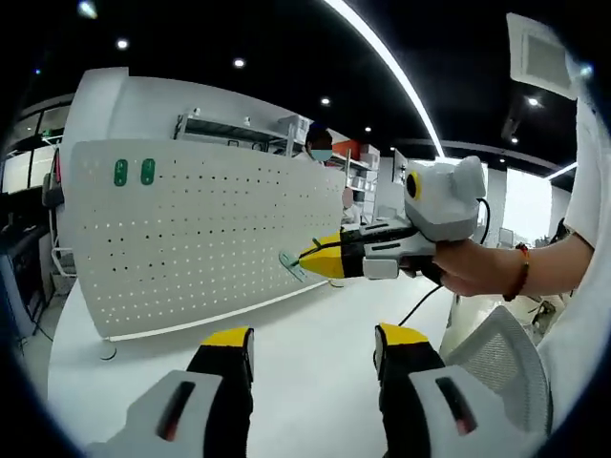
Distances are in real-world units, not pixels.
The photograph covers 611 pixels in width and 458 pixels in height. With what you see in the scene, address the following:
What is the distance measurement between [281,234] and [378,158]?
17.398ft

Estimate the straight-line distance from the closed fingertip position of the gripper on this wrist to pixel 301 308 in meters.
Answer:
0.404

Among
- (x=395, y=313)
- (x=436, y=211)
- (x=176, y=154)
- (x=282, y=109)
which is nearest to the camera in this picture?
(x=436, y=211)

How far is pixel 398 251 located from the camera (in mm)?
162

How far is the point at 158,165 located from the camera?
255mm

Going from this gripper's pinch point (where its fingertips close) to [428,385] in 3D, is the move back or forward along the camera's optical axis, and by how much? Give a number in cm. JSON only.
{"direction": "back", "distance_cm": 7.8}

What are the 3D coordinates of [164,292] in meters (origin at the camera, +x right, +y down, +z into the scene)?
(-0.281, 0.114, 0.302)

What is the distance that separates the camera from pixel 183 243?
0.322 meters

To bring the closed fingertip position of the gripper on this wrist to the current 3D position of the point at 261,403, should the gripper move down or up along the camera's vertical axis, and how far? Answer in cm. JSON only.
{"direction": "down", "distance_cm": 20.0}

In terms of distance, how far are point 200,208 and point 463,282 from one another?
41.7cm

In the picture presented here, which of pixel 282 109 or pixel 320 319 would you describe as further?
pixel 282 109

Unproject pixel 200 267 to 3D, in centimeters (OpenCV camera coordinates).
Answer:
(-21.9, 6.8, 35.4)

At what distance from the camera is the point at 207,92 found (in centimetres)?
208.6

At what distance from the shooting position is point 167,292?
0.306 m

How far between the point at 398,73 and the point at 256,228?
7.933ft

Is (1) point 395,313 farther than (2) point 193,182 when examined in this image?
Yes

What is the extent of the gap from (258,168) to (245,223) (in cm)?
12.1

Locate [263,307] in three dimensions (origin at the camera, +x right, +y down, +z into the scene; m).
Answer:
(-0.122, 0.191, 0.483)

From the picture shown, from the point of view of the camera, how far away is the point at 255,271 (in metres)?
0.458

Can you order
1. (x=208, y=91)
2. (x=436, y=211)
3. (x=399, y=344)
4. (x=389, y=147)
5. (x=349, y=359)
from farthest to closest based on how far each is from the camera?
(x=389, y=147) → (x=208, y=91) → (x=349, y=359) → (x=436, y=211) → (x=399, y=344)

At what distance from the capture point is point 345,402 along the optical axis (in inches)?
8.92

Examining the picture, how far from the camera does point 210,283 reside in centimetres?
37.6

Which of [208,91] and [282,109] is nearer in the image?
[208,91]

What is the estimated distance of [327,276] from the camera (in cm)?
19.3

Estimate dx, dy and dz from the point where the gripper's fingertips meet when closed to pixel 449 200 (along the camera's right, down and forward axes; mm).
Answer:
(116, -77, 12)

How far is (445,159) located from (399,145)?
146.3 cm

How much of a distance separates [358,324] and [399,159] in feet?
6.595
